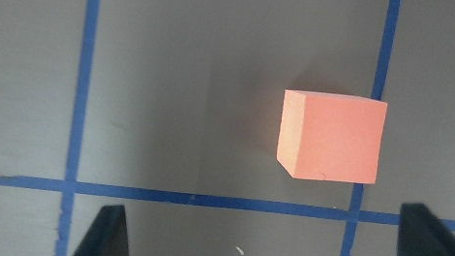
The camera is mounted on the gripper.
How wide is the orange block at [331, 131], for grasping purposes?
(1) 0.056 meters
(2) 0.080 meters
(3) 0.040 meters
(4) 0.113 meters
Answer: (2)
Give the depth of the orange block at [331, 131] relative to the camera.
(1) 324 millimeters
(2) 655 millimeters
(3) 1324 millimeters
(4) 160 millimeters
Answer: (1)
